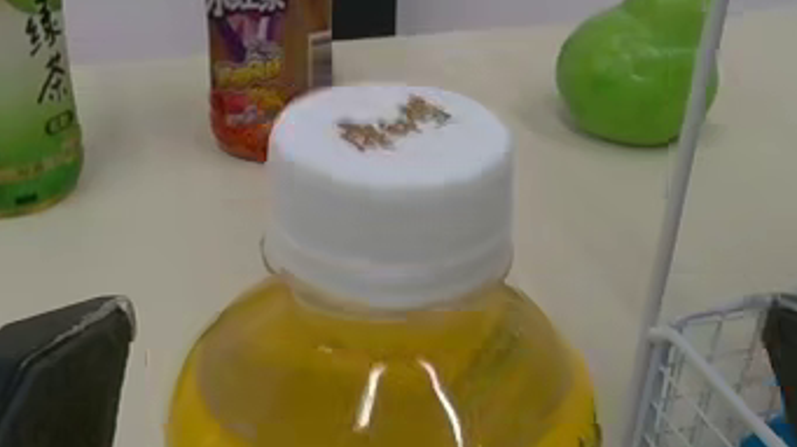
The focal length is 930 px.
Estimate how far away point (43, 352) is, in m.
0.079
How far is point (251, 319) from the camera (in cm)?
12.5
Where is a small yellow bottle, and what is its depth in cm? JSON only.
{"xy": [382, 429], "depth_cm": 11.0}
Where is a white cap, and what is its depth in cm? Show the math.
Position in the image: (393, 176)
Endpoints: (272, 196), (510, 196)
Size in the image = 510 - 272 = 238 px
Actual size ≈ 2.7 cm
Depth = focal length · actual size / size in the image = 930 · 2.7 / 238 = 10.6 cm
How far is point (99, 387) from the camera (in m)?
0.092
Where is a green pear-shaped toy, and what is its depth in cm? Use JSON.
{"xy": [627, 62], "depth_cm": 42.7}
